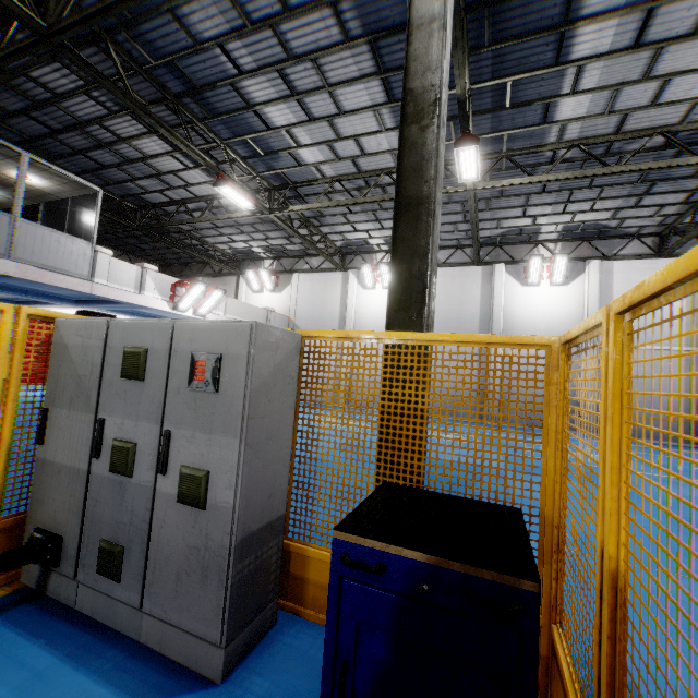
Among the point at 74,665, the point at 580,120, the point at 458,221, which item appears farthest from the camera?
the point at 458,221

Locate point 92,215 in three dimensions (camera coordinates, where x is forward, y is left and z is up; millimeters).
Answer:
(18016, 13258, 6897)

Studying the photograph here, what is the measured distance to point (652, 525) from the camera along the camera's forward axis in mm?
5250

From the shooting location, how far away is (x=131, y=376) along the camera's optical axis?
8.34 feet

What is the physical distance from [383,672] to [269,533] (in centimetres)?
130

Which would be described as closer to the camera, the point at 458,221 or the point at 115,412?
the point at 115,412

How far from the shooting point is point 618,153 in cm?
1050

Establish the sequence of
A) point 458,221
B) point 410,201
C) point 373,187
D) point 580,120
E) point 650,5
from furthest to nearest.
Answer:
point 458,221, point 373,187, point 580,120, point 650,5, point 410,201

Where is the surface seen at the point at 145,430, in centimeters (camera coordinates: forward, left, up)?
(247, 144, -58)

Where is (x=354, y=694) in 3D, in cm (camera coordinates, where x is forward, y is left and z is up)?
(143, -2, -142)

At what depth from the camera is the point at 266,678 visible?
215 cm

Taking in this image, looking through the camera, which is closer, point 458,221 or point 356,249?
point 458,221

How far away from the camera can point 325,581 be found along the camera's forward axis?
2.68m

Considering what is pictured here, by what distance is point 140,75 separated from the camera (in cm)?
905

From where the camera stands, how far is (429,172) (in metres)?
3.57

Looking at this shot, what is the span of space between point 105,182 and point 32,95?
16.1 feet

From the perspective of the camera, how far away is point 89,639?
2340 mm

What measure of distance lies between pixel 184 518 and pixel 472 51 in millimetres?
10025

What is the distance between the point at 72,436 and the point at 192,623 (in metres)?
1.68

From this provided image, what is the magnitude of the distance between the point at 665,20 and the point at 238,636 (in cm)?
1159

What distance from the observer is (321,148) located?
11.5m

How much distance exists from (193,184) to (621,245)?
19.0 metres

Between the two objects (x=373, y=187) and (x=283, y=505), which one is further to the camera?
(x=373, y=187)
